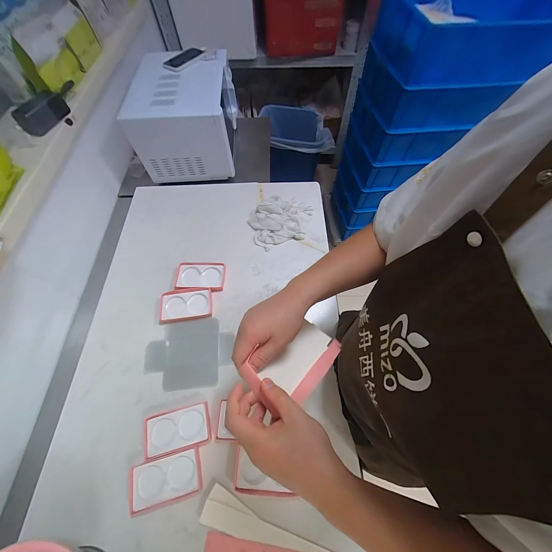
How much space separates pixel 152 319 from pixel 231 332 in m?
0.240

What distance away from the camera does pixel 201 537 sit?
0.483 metres

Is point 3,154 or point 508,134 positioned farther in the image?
point 3,154

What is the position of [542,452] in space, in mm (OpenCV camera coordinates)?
(177, 117, 158)

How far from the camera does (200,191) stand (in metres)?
0.892

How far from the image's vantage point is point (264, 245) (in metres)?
0.789

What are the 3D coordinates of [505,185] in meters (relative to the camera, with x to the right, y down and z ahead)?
(0.205, -0.081, 0.212)

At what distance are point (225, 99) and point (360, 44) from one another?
3.209 feet

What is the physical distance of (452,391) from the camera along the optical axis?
0.731 feet

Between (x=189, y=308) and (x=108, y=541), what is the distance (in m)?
0.498

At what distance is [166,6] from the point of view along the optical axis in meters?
1.028

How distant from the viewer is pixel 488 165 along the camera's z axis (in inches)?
8.46

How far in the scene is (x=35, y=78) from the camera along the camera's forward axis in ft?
2.114

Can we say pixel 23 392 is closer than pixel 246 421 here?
No

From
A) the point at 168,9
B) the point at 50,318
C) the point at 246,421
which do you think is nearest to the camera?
the point at 246,421

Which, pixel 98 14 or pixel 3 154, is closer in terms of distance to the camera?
pixel 3 154

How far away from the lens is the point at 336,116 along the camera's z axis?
65.06 inches

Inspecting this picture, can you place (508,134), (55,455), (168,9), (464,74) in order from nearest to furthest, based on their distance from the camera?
(508,134) → (55,455) → (464,74) → (168,9)

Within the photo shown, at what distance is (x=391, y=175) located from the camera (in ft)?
3.750

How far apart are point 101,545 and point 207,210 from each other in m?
0.875

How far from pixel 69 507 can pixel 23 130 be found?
35.44 inches

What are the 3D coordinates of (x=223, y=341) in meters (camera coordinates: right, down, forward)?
(-0.145, 0.181, 0.652)

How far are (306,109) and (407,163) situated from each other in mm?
769
